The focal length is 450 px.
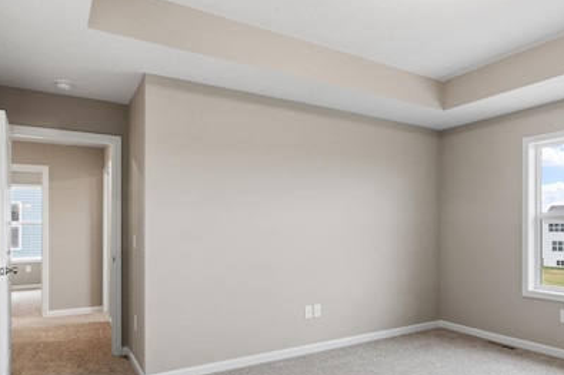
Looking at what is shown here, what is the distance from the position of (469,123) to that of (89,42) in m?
3.69

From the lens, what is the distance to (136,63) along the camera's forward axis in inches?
139

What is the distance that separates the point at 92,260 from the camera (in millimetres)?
6682

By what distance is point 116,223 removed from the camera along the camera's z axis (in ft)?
14.9

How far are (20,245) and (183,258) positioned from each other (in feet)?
21.0

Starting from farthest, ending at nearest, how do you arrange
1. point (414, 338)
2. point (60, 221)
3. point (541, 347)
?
point (60, 221) → point (414, 338) → point (541, 347)

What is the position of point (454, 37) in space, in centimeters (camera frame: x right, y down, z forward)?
(136, -117, 341)

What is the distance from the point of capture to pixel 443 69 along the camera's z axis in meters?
4.08

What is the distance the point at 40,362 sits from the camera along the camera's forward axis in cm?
427

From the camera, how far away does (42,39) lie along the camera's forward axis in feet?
10.4

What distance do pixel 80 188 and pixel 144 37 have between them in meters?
4.23

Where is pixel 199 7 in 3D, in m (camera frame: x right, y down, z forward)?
(-0.53, -1.21, 3.25)

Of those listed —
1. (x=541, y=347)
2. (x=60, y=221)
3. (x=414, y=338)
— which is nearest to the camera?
(x=541, y=347)

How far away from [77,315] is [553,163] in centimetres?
618

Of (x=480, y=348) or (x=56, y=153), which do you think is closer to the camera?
(x=480, y=348)

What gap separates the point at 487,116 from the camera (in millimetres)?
4471

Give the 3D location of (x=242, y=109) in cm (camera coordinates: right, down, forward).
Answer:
(-33, -68, 409)

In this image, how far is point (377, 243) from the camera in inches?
185

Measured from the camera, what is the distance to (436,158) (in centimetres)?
518

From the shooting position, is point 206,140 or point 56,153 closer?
point 206,140

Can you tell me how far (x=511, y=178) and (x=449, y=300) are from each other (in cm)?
161

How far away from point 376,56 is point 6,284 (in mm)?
3322
